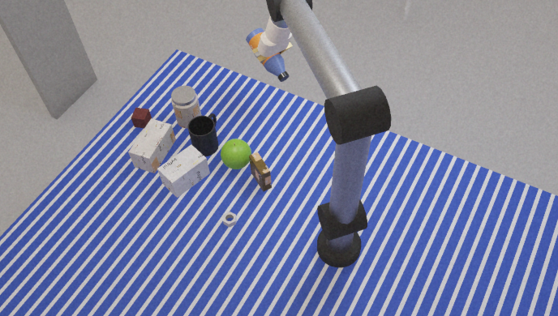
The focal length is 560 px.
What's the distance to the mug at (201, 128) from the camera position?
159 centimeters

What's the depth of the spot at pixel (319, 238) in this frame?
137 centimeters

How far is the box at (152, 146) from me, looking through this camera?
152 centimeters

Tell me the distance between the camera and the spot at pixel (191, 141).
155 centimeters

